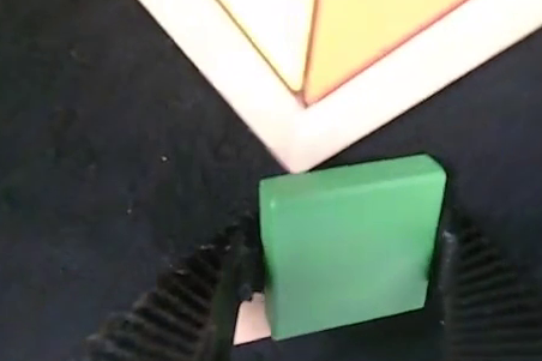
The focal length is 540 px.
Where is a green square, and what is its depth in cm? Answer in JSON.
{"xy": [348, 232], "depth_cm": 11.1}
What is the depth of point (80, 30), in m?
0.100
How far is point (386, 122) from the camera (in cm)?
10.6
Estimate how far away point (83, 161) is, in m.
0.113
